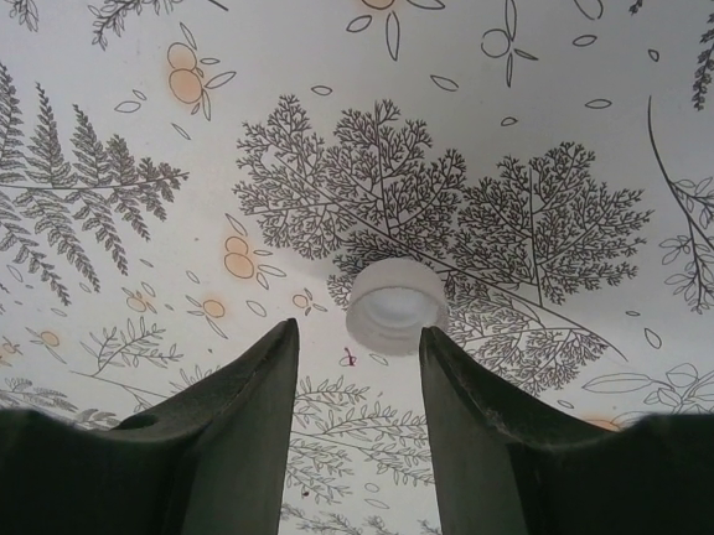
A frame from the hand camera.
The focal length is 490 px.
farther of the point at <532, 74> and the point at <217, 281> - the point at <217, 281>
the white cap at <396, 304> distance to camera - 6 inches
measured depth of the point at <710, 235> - 5 inches
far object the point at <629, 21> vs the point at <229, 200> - the point at <229, 200>
